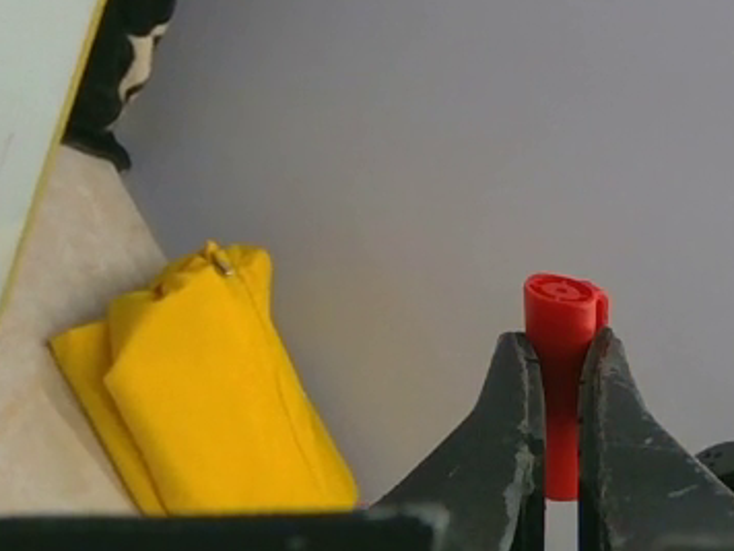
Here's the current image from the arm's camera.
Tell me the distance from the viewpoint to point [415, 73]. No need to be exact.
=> Roughly 34 inches.
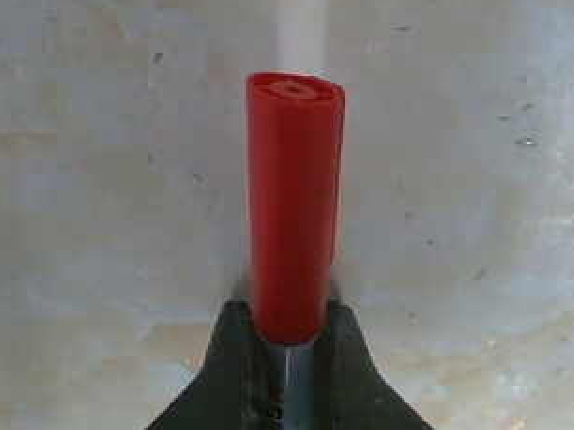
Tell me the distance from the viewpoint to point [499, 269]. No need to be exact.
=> Roughly 6 inches.
